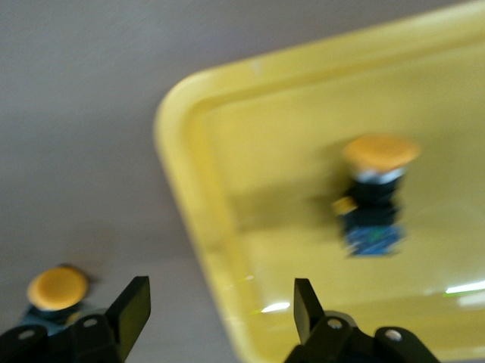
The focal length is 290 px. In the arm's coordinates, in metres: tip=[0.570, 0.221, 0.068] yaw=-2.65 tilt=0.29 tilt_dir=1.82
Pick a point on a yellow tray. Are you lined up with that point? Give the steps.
Yellow tray: at (253, 131)
Where the gripper would land: (236, 222)
Gap right in the image ~ 0.014 m
Gap up in the image ~ 0.072 m
Image right, in the arm's axes = (cos(yaw), sin(yaw)) = (cos(-2.65), sin(-2.65)) = (-0.882, -0.472)
Image up, in the arm's axes = (-sin(yaw), cos(yaw)) = (0.472, -0.882)
Move = gap right * image right + gap up * image up = 0.014 * (-0.882, -0.472) + 0.072 * (0.472, -0.882) = (0.022, -0.070) m
Goal = tip + move = (0.570, 0.221) + (0.022, -0.070) = (0.592, 0.151) m
Length of the move = sqrt(0.022**2 + (-0.070)**2) = 0.073 m
Lined up (within 0.02 m)? 0.073 >= 0.02, so no
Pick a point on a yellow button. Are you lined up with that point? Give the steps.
Yellow button: at (57, 289)
Where the gripper would land: (236, 222)
Gap right in the image ~ -0.152 m
Gap up in the image ~ -0.060 m
Image right, in the arm's axes = (cos(yaw), sin(yaw)) = (cos(-2.65), sin(-2.65)) = (-0.882, -0.472)
Image up, in the arm's axes = (-sin(yaw), cos(yaw)) = (0.472, -0.882)
Move = gap right * image right + gap up * image up = -0.152 * (-0.882, -0.472) + (-0.060) * (0.472, -0.882) = (0.106, 0.125) m
Goal = tip + move = (0.570, 0.221) + (0.106, 0.125) = (0.676, 0.346) m
Length of the move = sqrt(0.106**2 + 0.125**2) = 0.164 m
Lined up (within 0.02 m)? 0.164 >= 0.02, so no
